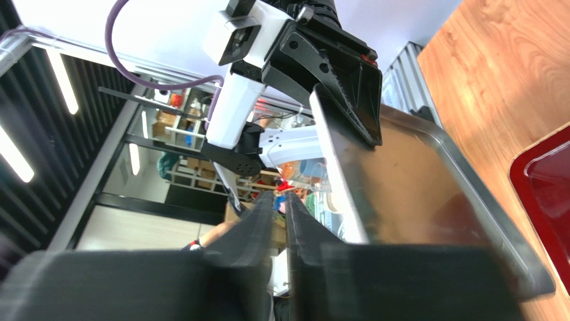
sideways move to the red tray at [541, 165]: Right: 32.5 cm
end effector approach distance the red tray: 13.9 cm
